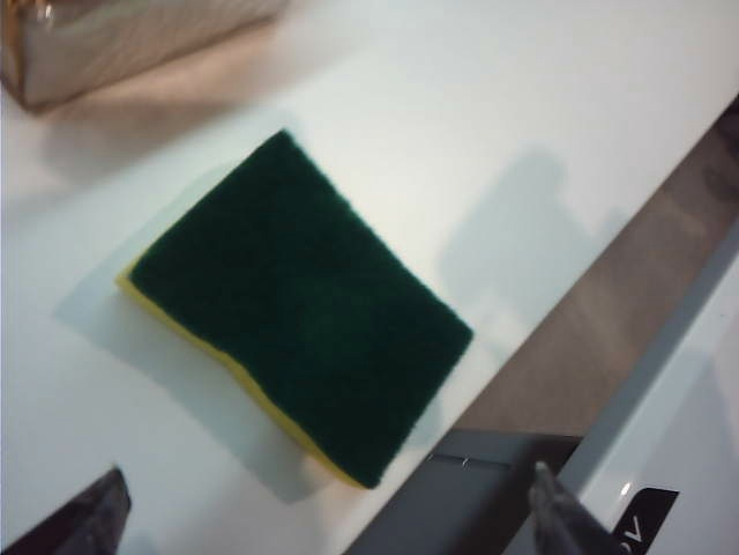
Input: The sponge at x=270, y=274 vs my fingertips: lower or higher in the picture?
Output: Higher.
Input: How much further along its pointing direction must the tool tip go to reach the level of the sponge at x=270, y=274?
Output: 79 millimeters.
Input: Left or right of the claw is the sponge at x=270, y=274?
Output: Left.
